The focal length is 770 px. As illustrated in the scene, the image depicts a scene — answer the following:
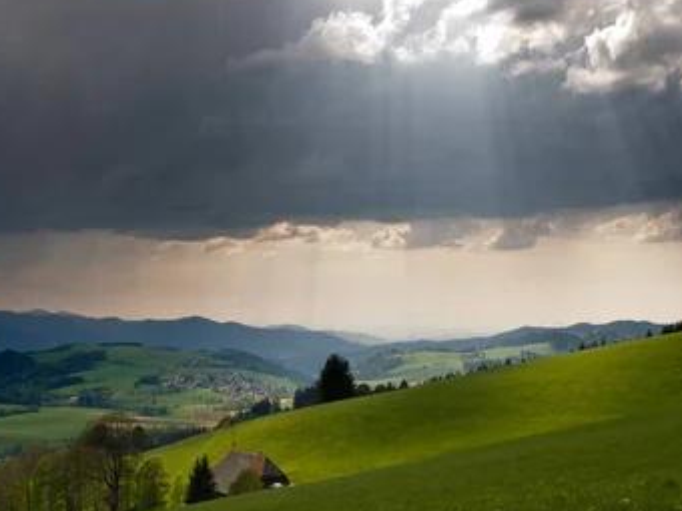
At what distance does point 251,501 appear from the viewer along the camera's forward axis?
5079 cm

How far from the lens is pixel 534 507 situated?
75.4ft

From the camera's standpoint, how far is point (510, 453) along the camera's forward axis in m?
56.5

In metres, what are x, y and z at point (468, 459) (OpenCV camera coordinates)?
(9.38, 15.06, 58.51)

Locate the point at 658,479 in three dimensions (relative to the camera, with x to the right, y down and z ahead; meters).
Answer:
(10.74, 7.56, 26.98)

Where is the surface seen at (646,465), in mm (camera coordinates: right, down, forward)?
(15069, 10334, 39295)

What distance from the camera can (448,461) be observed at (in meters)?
60.7

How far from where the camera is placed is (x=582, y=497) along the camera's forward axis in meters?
24.3

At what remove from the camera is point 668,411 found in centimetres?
7346

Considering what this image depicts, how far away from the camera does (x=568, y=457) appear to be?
4644cm

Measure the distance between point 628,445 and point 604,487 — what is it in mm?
22745

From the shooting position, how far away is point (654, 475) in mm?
29590

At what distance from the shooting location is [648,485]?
2538 centimetres

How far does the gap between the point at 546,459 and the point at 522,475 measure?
7.30 metres
